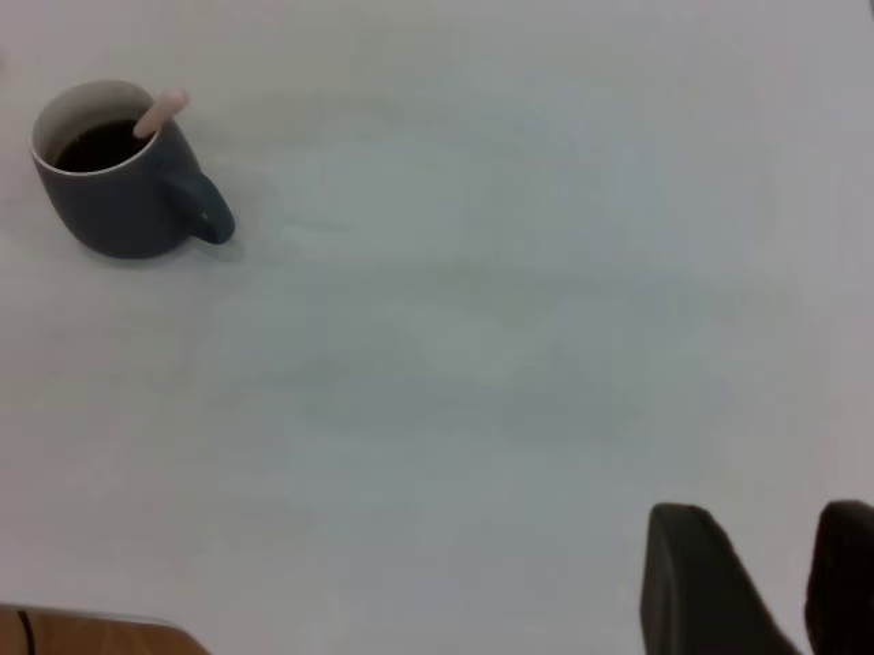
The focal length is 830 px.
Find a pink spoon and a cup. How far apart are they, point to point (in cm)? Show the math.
Pink spoon: pixel (168, 103), depth ≈ 50.5 cm
Cup: pixel (134, 208), depth ≈ 52.5 cm
Offset in the image plane ≈ 6.6 cm
Depth offset = 52.5 - 50.5 = 2.0 cm
Distance = √(offset in the image plane² + depth offset²) = √(6.6² + 2.0²) = 6.9 cm
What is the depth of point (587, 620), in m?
0.463
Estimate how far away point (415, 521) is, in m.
0.488
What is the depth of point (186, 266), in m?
0.574
